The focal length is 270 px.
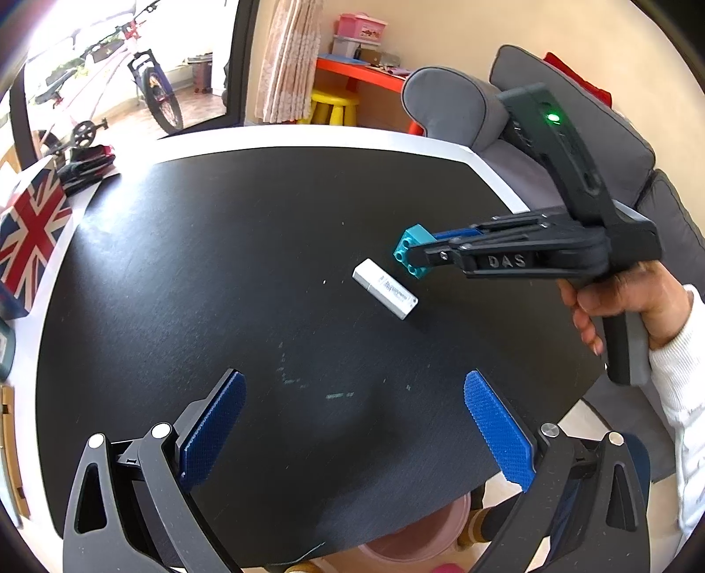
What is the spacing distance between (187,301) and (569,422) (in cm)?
113.7

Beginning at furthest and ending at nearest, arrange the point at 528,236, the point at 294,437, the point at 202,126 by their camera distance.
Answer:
the point at 202,126 → the point at 294,437 → the point at 528,236

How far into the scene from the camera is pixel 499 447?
75mm

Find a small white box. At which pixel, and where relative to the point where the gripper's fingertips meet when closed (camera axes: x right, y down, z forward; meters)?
[384,294], offset (0.023, -0.038, 0.087)

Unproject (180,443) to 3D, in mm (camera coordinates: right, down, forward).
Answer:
(-51, 42, 59)

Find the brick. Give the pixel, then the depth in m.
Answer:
(418, 235), 0.212 m

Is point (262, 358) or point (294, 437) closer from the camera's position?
point (294, 437)

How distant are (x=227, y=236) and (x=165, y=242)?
0.209ft

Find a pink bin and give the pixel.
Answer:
(410, 538)

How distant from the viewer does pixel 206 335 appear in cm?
17.3

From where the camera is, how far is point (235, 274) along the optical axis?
0.206 m

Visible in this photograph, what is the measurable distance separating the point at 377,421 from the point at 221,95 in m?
2.377

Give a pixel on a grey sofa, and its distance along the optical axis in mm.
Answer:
[463,106], 479 mm

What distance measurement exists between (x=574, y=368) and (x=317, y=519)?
307mm

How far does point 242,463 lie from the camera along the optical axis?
133mm

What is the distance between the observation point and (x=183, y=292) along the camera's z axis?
0.186 m

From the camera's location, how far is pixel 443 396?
0.189 meters

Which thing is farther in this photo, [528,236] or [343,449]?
[343,449]

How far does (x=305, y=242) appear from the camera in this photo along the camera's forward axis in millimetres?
242

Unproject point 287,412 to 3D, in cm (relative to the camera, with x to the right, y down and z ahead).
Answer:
(-4.4, 7.2, 15.9)

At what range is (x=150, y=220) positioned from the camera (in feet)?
0.709
